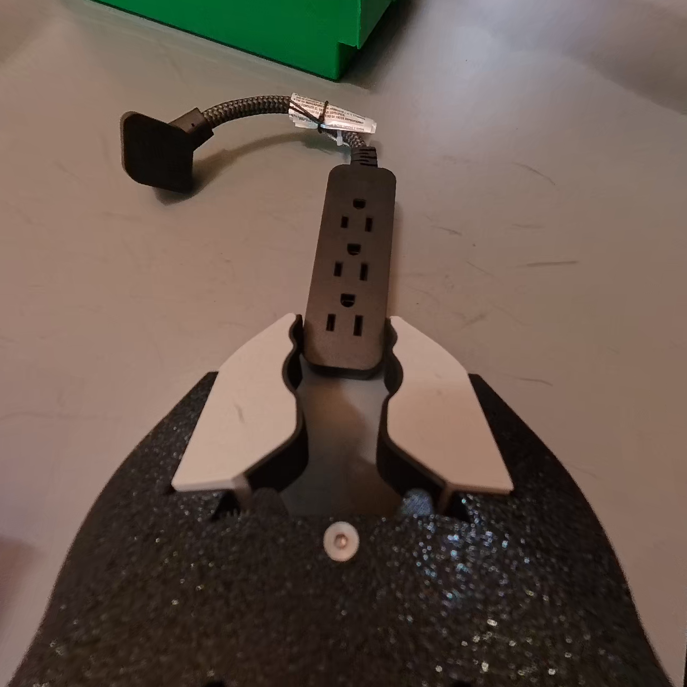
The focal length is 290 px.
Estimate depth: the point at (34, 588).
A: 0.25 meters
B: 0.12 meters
B
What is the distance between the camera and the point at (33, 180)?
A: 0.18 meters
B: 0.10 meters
A
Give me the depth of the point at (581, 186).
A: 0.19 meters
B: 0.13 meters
A
